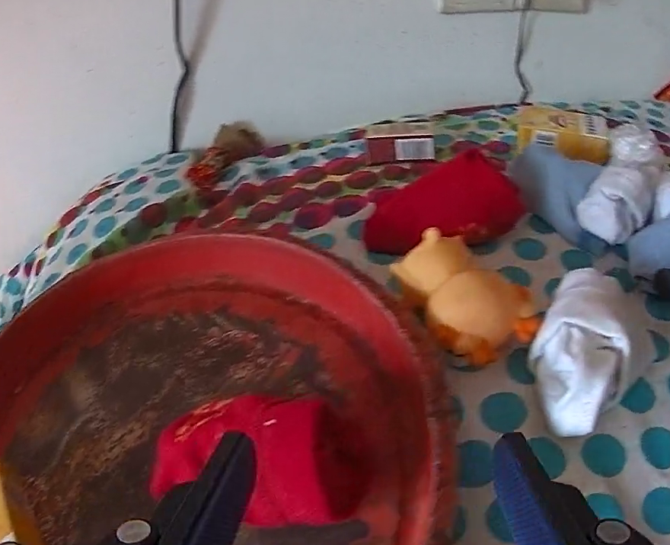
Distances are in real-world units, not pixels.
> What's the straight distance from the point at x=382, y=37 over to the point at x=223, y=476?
44.5 cm.
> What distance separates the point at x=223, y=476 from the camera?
9.1 cm.
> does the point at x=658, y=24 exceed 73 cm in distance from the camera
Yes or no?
No.
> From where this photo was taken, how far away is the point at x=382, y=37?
43.0 cm.
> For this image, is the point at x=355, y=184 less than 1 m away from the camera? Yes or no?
Yes.
